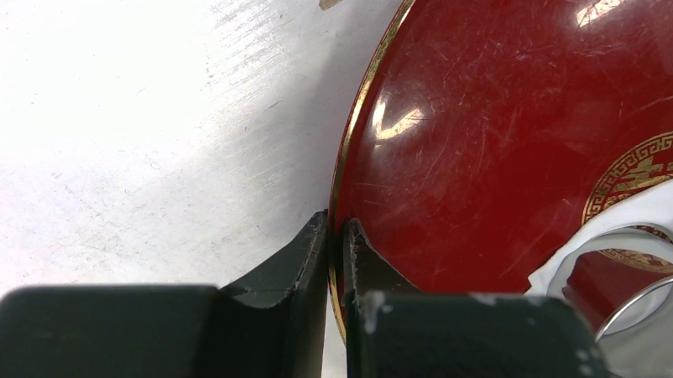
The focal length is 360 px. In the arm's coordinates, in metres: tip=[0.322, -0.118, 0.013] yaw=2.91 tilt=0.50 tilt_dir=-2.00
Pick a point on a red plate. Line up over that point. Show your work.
Red plate: pixel (528, 115)
Where the gripper would land: (336, 219)
Gap right in the picture ≈ 0.075 m
Gap up in the picture ≈ 0.043 m
Picture right, in the arm's axes = (cos(yaw), sin(yaw)) = (cos(2.91), sin(2.91)) = (-0.973, 0.230)
Picture up, in the arm's axes = (-sin(yaw), cos(yaw)) = (-0.230, -0.973)
Move = gap right × picture right + gap up × picture up = 0.075 × (-0.973, 0.230) + 0.043 × (-0.230, -0.973) = (-0.083, -0.025) m
Goal = tip + move = (0.322, -0.118) + (-0.083, -0.025) = (0.239, -0.143) m
Length of the move = √((-0.083)² + (-0.025)²) = 0.087 m
Already lined up (within 0.02 m)? 0.087 ≥ 0.02, so no
